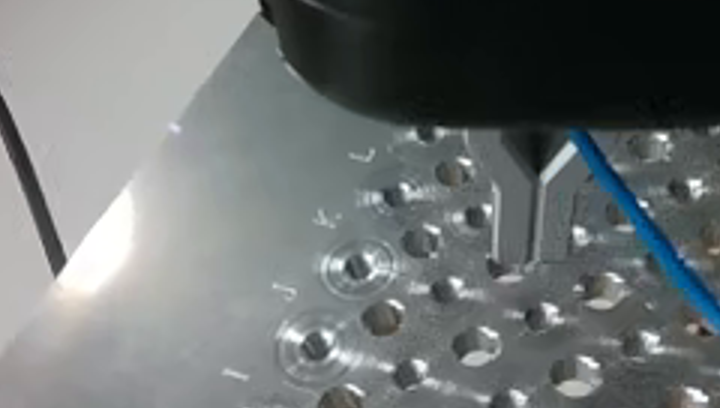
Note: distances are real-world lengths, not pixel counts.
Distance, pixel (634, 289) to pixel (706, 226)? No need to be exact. 2 cm.
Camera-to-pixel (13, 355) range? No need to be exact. 20 cm.
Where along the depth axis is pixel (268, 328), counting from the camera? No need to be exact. 19 cm.
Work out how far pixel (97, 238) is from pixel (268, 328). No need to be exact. 5 cm.
